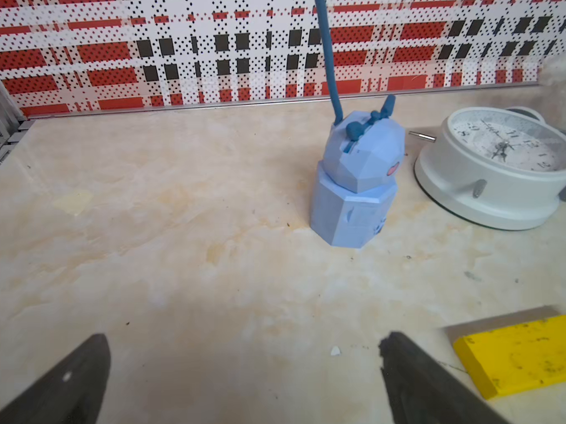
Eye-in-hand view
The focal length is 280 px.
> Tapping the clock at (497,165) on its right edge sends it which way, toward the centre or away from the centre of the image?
toward the centre
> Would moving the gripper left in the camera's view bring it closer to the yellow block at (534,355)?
no
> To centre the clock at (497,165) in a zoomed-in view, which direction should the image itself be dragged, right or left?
left
